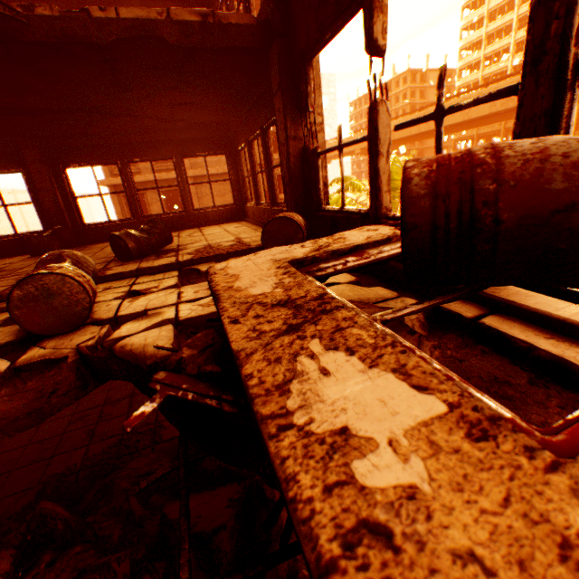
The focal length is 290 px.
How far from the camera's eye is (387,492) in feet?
1.62

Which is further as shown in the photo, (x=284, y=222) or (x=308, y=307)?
(x=284, y=222)

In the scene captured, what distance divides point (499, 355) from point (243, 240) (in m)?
4.52

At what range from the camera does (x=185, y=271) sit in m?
4.21

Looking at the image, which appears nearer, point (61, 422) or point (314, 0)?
point (314, 0)

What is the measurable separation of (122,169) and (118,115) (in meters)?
2.06

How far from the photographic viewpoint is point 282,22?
3.67 meters

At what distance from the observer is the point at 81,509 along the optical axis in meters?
3.85

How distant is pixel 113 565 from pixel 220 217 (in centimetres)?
783

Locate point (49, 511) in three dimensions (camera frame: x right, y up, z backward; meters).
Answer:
(-2.49, -2.31, -3.01)

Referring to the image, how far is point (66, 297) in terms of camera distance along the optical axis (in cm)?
237

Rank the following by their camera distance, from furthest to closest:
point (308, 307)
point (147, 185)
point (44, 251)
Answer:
point (147, 185), point (44, 251), point (308, 307)

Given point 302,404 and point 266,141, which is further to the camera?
point 266,141

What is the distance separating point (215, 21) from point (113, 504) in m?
6.16

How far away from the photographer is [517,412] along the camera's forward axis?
118 cm

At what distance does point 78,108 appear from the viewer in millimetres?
5203

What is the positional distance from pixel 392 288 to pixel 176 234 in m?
6.45

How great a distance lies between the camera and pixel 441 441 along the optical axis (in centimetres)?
56

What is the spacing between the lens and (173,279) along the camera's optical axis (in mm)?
3643

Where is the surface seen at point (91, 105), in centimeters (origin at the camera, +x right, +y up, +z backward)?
(-357, 332, -522)

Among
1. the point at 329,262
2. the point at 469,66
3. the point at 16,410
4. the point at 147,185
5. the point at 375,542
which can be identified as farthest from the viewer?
the point at 469,66

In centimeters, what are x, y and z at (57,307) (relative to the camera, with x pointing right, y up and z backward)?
(-189, -14, -235)

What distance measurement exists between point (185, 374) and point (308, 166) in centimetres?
359
